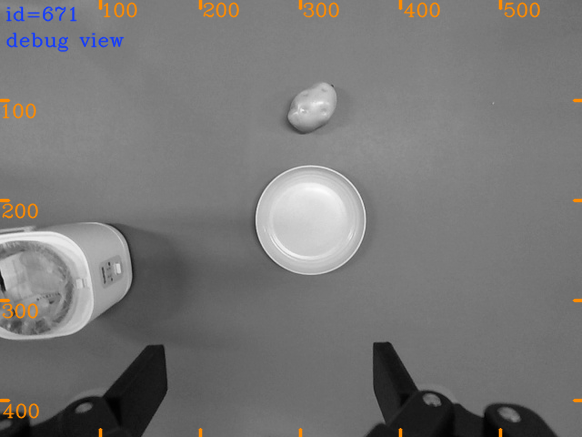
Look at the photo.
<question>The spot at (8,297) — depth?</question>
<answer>49.4 cm.</answer>
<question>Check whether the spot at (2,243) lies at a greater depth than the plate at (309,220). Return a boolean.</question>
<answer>False</answer>
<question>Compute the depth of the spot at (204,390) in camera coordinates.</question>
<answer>70.3 cm.</answer>
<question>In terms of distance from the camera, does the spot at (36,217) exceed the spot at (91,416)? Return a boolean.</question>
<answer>True</answer>
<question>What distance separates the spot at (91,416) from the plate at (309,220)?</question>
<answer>56.4 cm.</answer>
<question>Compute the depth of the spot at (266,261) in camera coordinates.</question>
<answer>66.7 cm.</answer>
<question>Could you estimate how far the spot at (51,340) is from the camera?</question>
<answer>70.0 cm.</answer>
